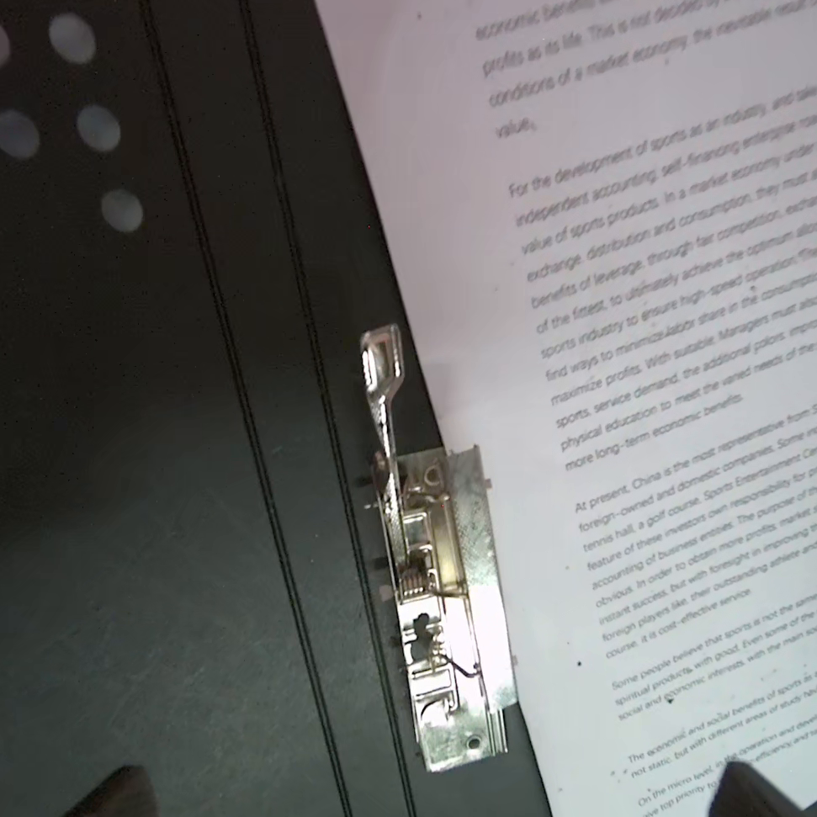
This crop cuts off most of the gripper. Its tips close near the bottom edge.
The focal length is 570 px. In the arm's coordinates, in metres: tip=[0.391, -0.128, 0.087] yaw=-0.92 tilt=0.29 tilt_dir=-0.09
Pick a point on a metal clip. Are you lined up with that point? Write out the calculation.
Metal clip: at (431, 485)
Going straight down, the gripper lands at: (364, 605)
Error right in the picture ≈ 0.017 m
Error up in the picture ≈ 0.034 m
Picture right, in the arm's axes = (cos(yaw), sin(yaw)) = (cos(-0.92), sin(-0.92)) = (0.606, -0.796)
Picture up, in the arm's axes = (-sin(yaw), cos(yaw)) = (0.796, 0.606)
Move = error right × picture right + error up × picture up = 0.017 × (0.606, -0.796) + 0.034 × (0.796, 0.606) = (0.037, 0.007) m
Goal = tip + move = (0.391, -0.128) + (0.037, 0.007) = (0.428, -0.121) m
Distance to move = √(0.037² + 0.007²) = 0.038 m
Lined up (within 0.02 m)? 0.038 ≥ 0.02, so no
